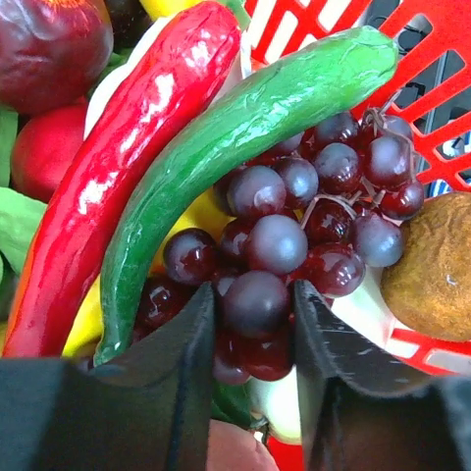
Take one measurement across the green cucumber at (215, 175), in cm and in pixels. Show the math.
Physical size ≈ 13.1 cm
Endpoints: (101, 292), (361, 27)
Apparent size = sqrt((361 - 101)^2 + (292 - 27)^2) = 371 px
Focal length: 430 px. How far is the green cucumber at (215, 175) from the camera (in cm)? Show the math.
Depth = focal length * physical size / apparent size = 430 * 13.1 / 371 = 15.2 cm
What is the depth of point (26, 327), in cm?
12.6
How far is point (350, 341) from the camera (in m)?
0.092
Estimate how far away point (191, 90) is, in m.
0.145
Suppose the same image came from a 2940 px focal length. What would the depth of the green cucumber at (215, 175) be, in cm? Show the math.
Depth = focal length * physical size / apparent size = 2940 * 13.1 / 371 = 103.8 cm
